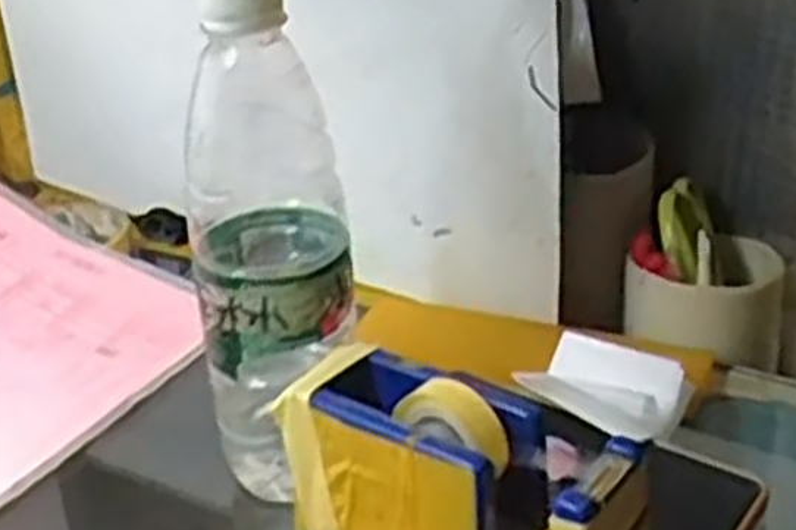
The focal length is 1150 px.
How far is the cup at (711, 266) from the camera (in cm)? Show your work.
Edges: (687, 177), (687, 348)
Real size ≈ 9.3 cm
Size in pixels = 348 - 177 = 171 px
Depth = focal length × real size / size in pixels = 1150 × 9.3 / 171 = 62.5 cm
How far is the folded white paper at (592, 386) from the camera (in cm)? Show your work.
Edges: (514, 373), (679, 421)
Real size ≈ 7.9 cm
Size in pixels = √((679 - 514)² + (421 - 373)²) = 172 px
Depth = focal length × real size / size in pixels = 1150 × 7.9 / 172 = 52.8 cm
